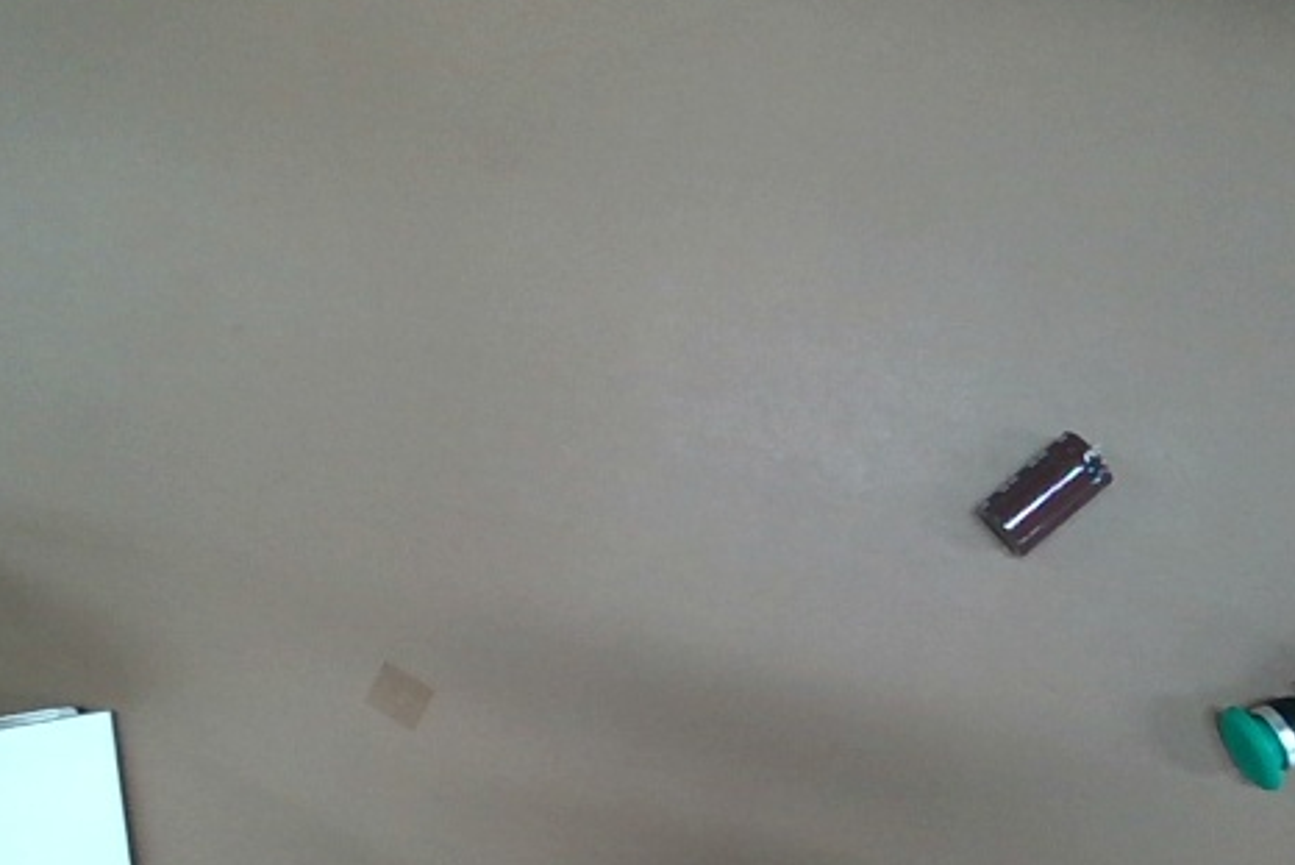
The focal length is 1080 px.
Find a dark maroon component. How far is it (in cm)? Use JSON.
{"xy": [1032, 504], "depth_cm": 46.1}
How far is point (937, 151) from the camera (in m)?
0.487
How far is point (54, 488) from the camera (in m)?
0.560
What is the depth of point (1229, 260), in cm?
47.0
